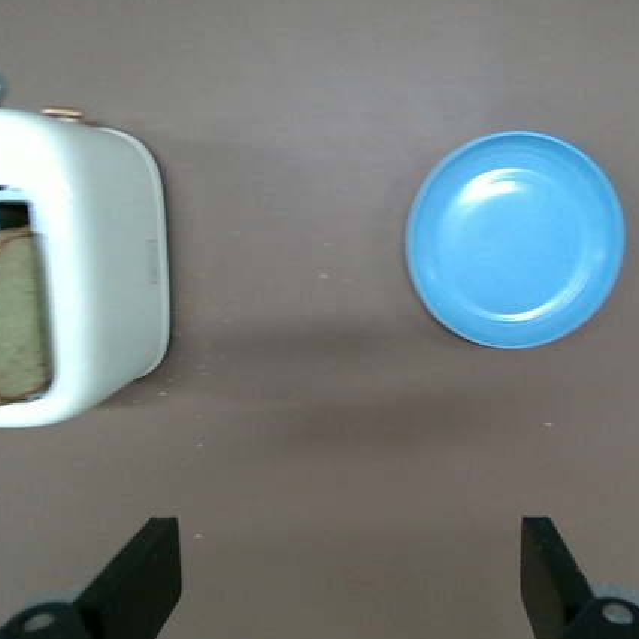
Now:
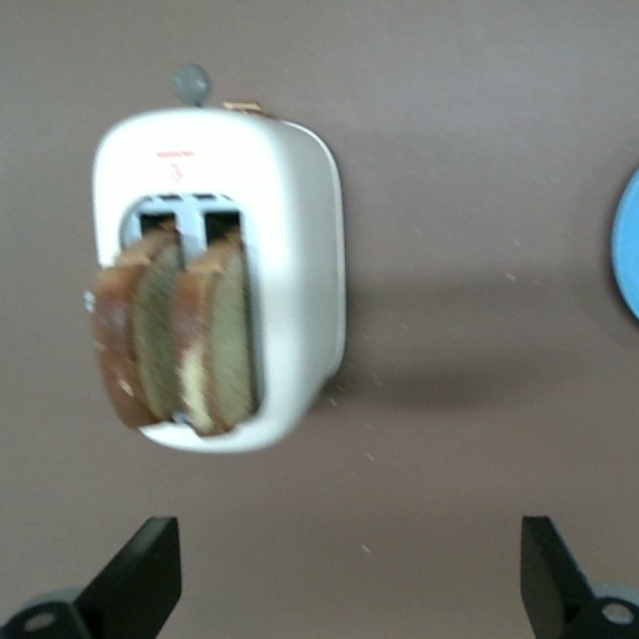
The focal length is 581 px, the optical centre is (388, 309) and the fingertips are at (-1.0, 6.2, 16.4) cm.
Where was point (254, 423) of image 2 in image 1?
[42, 397]
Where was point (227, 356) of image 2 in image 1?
[5, 331]
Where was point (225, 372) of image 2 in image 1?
[0, 345]
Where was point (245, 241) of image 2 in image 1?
[35, 229]
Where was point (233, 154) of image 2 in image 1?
[20, 150]
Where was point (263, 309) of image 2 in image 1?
[54, 293]
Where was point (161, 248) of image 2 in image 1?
out of view
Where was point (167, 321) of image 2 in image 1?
out of view
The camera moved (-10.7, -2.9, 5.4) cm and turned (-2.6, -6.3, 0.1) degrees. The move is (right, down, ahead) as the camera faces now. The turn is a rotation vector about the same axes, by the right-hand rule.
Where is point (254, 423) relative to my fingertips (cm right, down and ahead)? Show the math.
In image 1: (42, 397)
Lens distortion: small
With the camera's turn undone = (42, 397) rotated by (2.6, 6.3, -0.1) degrees = (125, 367)
Disparity in x = 125 − 254 = -129 px
Pixels from centre = 125 − 388 = -263 px
Depth = (focal length × move right − pixels from centre × move ahead) ÷ disparity = (581 × (-10.7) − (-263) × 5.4) ÷ (-129) = (-6216.7 − (-1420.2)) ÷ (-129) = -4796.5 ÷ (-129) = 37.2 cm
Right of the camera = (x − centre x) × depth ÷ focal length = (254 − 388) × 37.2 ÷ 581 = -8.6 cm
Down from the camera = (y − centre y) × depth ÷ focal length = (423 − 309) × 37.2 ÷ 581 = 7.3 cm
Offset = (right, down, depth) − fingertips = (-8.6, 7.3, 37.2) − (-1.0, 6.2, 16.4) = (-7.6, 1.1, 20.8) cm
Between the fingers? no
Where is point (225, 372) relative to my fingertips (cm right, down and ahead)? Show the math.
In image 1: (0, 345)
Lens distortion: small
With the camera's turn undone = (0, 345) rotated by (2.6, 6.3, -0.1) degrees = (87, 318)
Disparity in x = 87 − 225 = -138 px
Pixels from centre = 87 − 388 = -301 px
Depth = (focal length × move right − pixels from centre × move ahead) ÷ disparity = (581 × (-10.7) − (-301) × 5.4) ÷ (-138) = (-6216.7 − (-1625.4)) ÷ (-138) = -4591.3 ÷ (-138) = 33.3 cm
Right of the camera = (x − centre x) × depth ÷ focal length = (225 − 388) × 33.3 ÷ 581 = -9.3 cm
Down from the camera = (y − centre y) × depth ÷ focal length = (372 − 309) × 33.3 ÷ 581 = 3.6 cm
Offset = (right, down, depth) − fingertips = (-9.3, 3.6, 33.3) − (-1.0, 6.2, 16.4) = (-8.3, -2.6, 16.9) cm
Between the fingers? no
